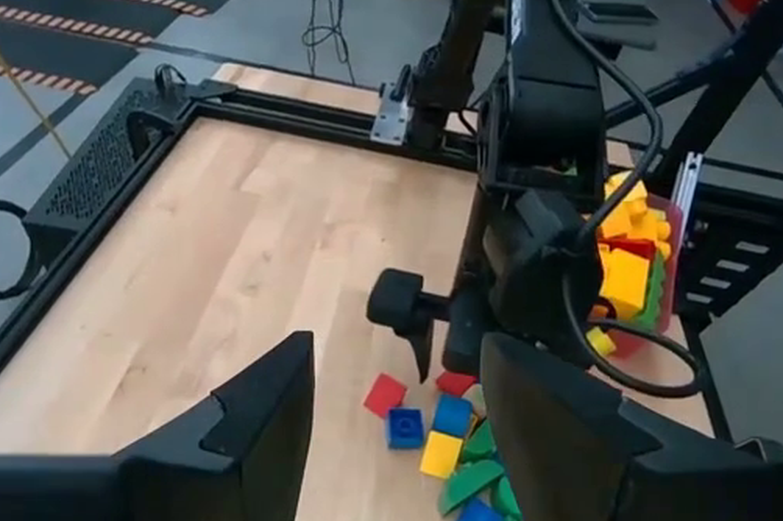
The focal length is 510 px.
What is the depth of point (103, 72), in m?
2.410
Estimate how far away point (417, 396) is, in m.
0.519
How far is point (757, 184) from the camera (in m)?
2.338
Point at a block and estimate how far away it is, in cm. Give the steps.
Pixel: (443, 446)
Endpoints: (435, 474), (446, 435)
Size in the image = √((446 − 435)² + (474 − 435)²) = 41 px
True size ≈ 3.7 cm
Depth = focal length × true size / size in the image = 510 × 3.7 / 41 = 46.0 cm
